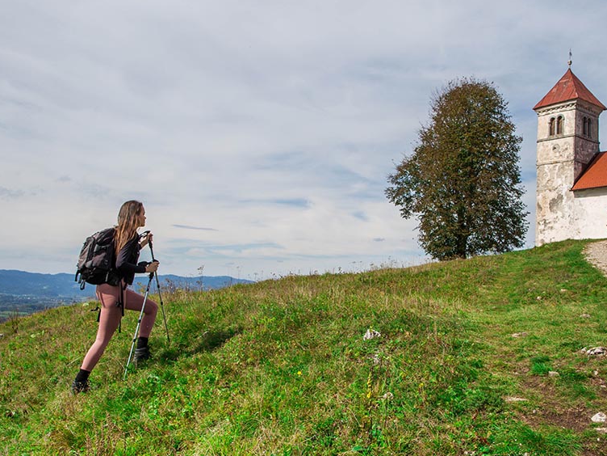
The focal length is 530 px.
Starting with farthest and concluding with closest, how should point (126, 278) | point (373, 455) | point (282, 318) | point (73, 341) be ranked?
point (73, 341), point (282, 318), point (126, 278), point (373, 455)

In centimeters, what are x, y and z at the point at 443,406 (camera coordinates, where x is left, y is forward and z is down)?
(-146, 540, 185)

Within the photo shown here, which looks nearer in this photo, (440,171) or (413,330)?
(413,330)

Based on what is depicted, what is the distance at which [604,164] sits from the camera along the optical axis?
37092 mm

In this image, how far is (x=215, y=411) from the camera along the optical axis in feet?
19.4

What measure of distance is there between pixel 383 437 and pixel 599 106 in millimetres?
43991

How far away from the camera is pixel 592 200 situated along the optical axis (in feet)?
120

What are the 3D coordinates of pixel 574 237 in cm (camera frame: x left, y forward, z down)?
(-1975, 3717, 69)

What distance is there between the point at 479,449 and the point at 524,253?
20.2 meters

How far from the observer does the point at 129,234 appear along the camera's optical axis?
739cm

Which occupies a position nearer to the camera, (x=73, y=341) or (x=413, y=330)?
(x=413, y=330)

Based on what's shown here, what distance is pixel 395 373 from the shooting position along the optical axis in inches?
242

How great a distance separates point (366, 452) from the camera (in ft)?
15.5

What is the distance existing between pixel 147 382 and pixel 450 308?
6235 millimetres

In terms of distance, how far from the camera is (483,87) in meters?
35.1

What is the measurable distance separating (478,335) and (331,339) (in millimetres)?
2462

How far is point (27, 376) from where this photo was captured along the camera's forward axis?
30.2 feet

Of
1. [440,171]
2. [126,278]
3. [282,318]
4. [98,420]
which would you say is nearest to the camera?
[98,420]

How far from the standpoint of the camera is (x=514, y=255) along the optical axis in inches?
888

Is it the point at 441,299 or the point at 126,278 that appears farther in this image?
the point at 441,299

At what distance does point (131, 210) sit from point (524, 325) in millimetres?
6816

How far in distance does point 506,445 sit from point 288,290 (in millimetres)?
8650

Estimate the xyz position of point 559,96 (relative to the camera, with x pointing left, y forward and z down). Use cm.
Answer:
(-2016, 4022, -1031)
